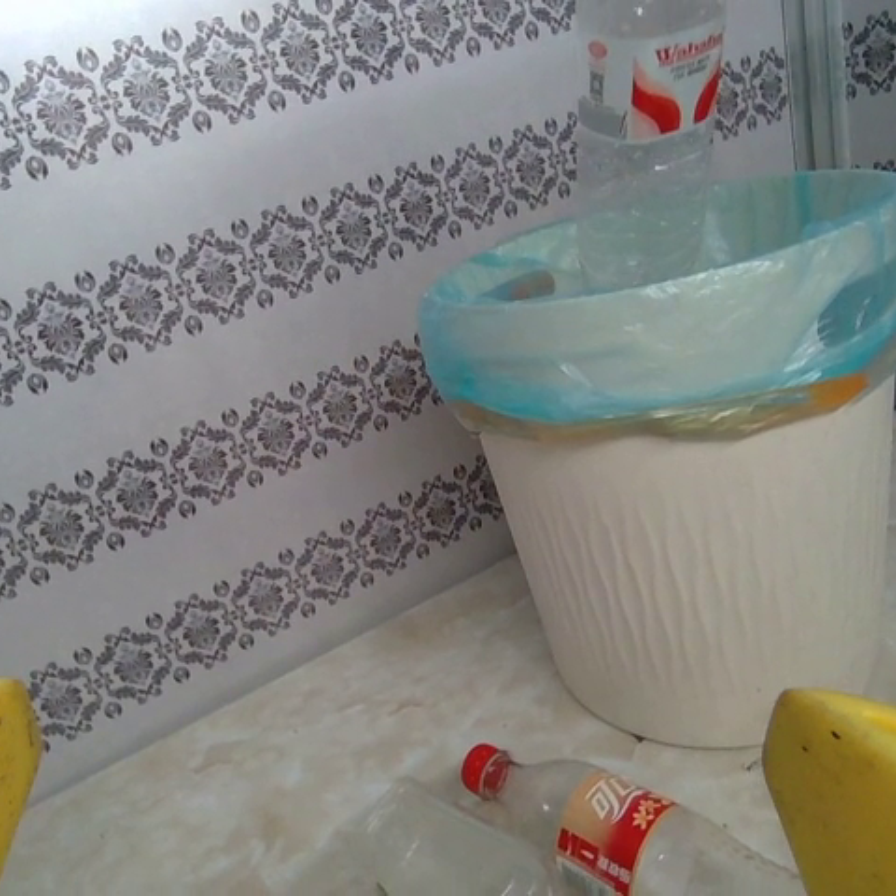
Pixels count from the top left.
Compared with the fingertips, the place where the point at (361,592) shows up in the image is higher.
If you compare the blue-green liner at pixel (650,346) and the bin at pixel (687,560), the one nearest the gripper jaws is the blue-green liner.
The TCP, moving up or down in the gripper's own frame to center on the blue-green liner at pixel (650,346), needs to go 31 mm down.
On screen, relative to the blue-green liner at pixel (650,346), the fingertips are lower.
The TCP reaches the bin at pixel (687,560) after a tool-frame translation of 152 mm right, 149 mm down and 255 mm forward.
